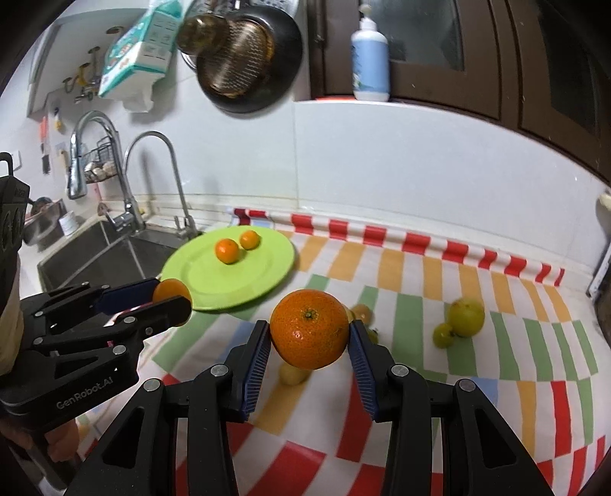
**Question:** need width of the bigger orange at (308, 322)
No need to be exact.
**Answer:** 4 cm

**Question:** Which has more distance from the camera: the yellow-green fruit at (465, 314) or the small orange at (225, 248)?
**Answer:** The small orange

